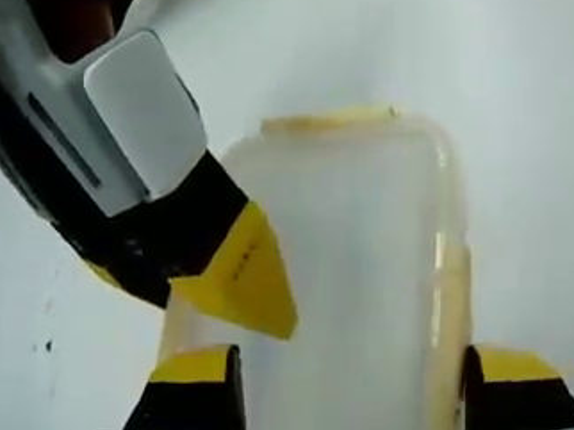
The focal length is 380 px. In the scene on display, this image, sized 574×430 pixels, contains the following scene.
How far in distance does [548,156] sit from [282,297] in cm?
16.7

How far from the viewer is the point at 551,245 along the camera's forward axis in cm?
15.4

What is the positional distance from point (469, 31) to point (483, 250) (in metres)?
0.17

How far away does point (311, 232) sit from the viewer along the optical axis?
0.735ft

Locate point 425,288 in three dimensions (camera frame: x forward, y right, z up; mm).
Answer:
(179, 68, -38)

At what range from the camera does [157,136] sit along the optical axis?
2.66 inches

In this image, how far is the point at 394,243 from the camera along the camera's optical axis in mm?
196

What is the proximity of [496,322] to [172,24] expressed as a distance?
0.50 m

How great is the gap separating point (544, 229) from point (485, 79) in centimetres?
10.8

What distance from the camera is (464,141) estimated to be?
0.654 feet

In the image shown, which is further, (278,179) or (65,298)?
(65,298)

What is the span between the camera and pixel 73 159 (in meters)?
0.07

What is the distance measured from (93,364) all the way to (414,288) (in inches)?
10.27

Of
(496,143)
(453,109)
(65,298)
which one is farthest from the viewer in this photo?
(65,298)

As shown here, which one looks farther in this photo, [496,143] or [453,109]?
[453,109]

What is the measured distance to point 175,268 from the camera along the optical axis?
0.09 metres

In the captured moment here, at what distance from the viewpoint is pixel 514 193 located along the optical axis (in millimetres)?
174

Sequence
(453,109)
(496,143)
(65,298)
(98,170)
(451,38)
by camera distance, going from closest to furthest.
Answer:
(98,170) → (496,143) → (453,109) → (451,38) → (65,298)

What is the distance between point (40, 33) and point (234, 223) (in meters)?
0.06

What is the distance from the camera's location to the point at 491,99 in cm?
20.0

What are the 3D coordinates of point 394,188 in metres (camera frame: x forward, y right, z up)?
(0.209, 0.061, 0.015)

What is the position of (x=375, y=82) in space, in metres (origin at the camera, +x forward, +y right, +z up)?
(0.248, 0.060, 0.092)
